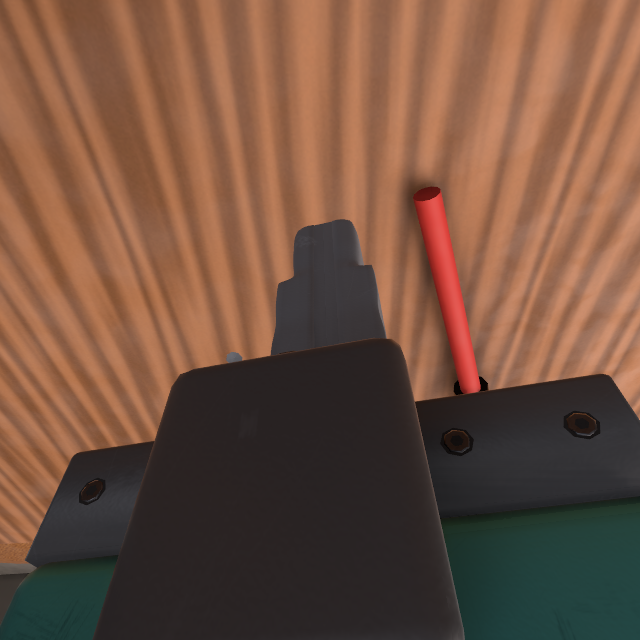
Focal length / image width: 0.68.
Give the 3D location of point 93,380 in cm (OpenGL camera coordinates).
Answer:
(-18.8, -5.0, -36.7)

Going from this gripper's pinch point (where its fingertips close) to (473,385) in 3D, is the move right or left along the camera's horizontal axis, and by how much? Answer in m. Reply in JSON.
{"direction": "right", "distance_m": 0.118}

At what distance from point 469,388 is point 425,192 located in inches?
6.76

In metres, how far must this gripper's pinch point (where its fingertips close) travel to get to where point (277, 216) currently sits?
0.126

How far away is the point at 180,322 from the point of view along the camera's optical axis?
0.328 m

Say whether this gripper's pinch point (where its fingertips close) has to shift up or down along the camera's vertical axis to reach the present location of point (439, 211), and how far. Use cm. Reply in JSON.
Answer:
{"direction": "up", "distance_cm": 4.0}

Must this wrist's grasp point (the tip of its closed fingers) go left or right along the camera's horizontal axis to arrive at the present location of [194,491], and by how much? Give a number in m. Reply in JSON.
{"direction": "left", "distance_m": 0.017}

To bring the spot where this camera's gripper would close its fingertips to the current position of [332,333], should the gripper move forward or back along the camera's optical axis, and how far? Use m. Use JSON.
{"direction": "back", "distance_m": 0.050}

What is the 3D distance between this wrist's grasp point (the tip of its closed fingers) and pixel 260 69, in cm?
12.3

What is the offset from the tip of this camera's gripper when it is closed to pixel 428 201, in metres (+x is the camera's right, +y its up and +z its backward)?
(0.057, 0.045, -0.094)

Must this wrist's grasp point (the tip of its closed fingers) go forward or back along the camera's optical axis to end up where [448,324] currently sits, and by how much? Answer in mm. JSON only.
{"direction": "forward", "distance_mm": 157}

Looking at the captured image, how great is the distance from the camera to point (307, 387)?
0.173 ft

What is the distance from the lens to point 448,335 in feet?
1.064

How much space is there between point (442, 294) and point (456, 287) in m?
0.010

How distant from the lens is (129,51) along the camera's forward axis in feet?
0.696

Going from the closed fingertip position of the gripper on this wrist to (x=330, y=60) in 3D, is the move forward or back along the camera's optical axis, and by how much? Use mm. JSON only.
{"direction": "forward", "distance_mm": 60}

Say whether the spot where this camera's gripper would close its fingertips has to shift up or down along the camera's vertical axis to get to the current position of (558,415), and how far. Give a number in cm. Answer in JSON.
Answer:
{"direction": "down", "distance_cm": 3.7}

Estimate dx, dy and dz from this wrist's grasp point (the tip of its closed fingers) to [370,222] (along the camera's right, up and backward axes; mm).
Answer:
(27, 38, -120)

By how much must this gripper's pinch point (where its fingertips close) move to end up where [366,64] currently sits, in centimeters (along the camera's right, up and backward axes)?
(1.9, 10.4, -6.2)
